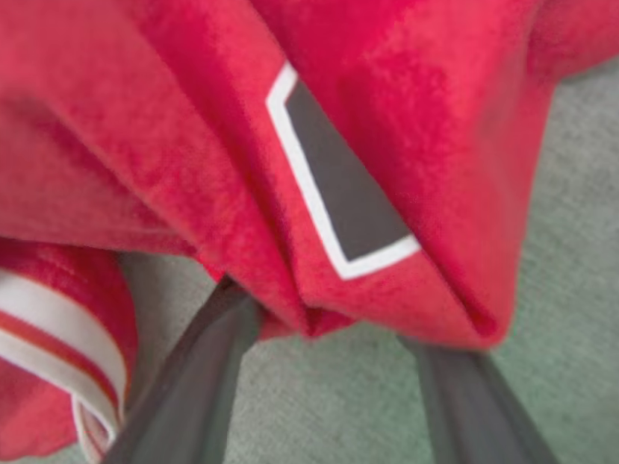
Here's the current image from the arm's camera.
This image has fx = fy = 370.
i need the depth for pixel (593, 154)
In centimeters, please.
9.0 centimeters.
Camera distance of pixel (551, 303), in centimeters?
Pixel (551, 303) sits about 9.0 centimeters away.
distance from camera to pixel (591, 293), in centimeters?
Around 8.8 centimeters.
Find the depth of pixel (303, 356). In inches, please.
3.9 inches or so.
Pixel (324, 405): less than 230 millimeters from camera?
yes
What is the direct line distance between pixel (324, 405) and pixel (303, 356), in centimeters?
About 1.4 centimeters.
